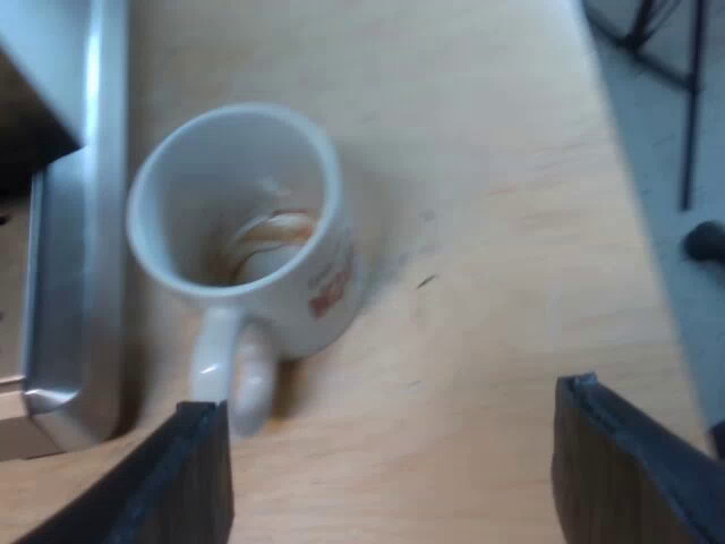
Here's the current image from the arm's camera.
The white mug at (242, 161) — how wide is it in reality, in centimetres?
Approx. 7.8 centimetres
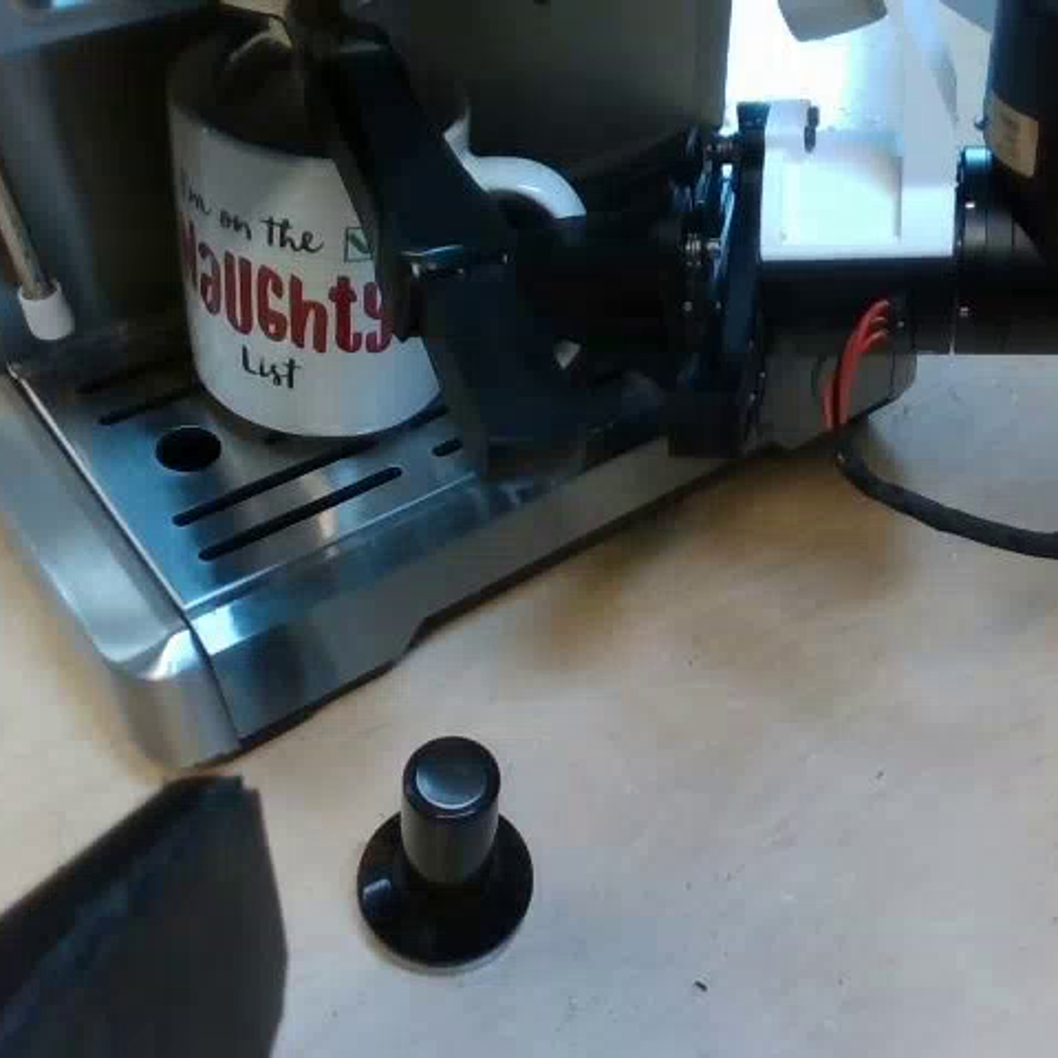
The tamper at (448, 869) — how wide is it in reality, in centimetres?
Approx. 4.7 centimetres
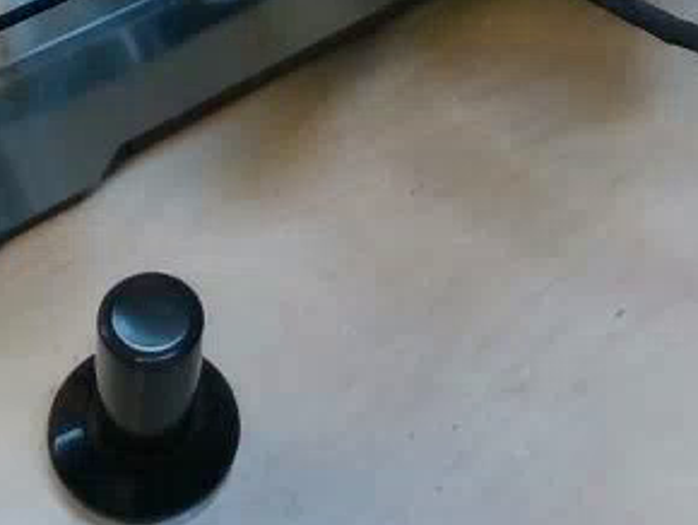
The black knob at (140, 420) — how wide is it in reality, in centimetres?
Approx. 4.7 centimetres
